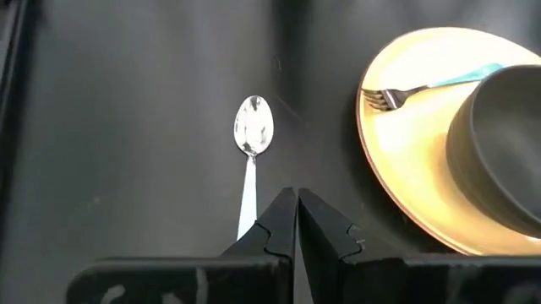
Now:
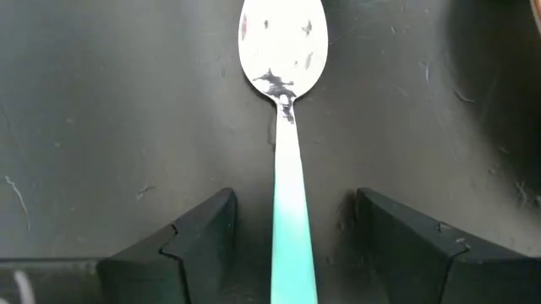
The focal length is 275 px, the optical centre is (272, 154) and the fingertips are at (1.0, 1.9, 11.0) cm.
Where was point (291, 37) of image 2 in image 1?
[257, 132]
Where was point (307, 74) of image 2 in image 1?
[261, 145]
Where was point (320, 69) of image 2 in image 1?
[270, 146]
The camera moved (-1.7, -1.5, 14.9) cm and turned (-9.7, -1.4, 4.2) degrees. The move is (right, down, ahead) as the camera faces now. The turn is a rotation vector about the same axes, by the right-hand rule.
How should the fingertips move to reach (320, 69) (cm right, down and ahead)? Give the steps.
Same point in image 1: (270, 146)
Lens distortion: small
Corrected for the turn = (270, 146) rotated by (9.7, 1.4, -4.2) degrees = (274, 99)
Shift in x = 274 − 320 = -46 px
Pixels from centre = 274 − 272 = 2 px
Depth = (focal length × move right − pixels from centre × move ahead) / shift = (275 × (-1.7) − 2 × 14.9) / (-46) = (-467.5 − 29.8) / (-46) = -497.3 / (-46) = 10.8 cm
Right of the camera = (x − centre x) × depth / focal length = (320 − 272) × 10.8 / 275 = 1.9 cm
Down from the camera = (y − centre y) × depth / focal length = (69 − 154) × 10.8 / 275 = -3.3 cm
Offset = (right, down, depth) − fingertips = (1.9, -3.3, 10.8) − (1.0, 1.9, 11.0) = (0.9, -5.2, -0.2) cm
Between the fingers? no
